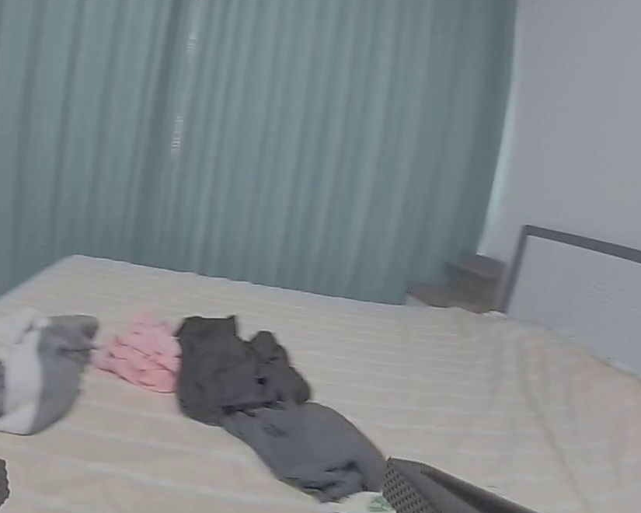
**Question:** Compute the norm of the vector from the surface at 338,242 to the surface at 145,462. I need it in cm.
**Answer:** 160.2cm

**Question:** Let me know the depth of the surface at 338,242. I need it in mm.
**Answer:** 2002mm

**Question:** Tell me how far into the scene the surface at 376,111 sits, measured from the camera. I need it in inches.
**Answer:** 75.5in

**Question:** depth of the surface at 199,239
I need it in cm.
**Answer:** 178.3cm

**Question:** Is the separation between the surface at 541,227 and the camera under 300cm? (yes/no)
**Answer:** Yes

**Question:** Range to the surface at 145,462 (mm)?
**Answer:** 470mm

